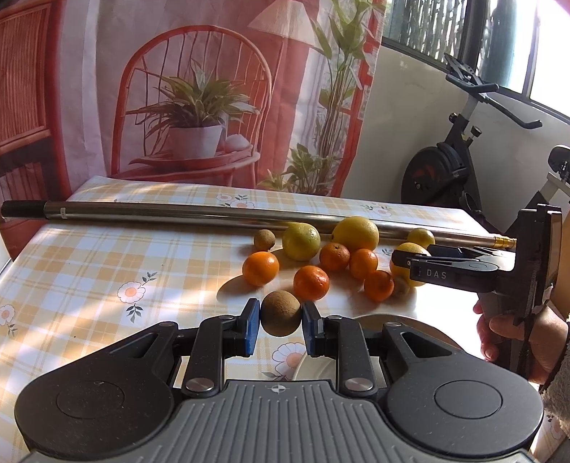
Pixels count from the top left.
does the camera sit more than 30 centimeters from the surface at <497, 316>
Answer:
Nope.
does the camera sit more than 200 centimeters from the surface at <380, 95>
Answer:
Nope.
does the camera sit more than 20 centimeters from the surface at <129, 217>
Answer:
Yep.
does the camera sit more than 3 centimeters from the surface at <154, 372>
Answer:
Yep.
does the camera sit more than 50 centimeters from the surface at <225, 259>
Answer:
Nope.
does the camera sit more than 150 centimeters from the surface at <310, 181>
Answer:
Nope.
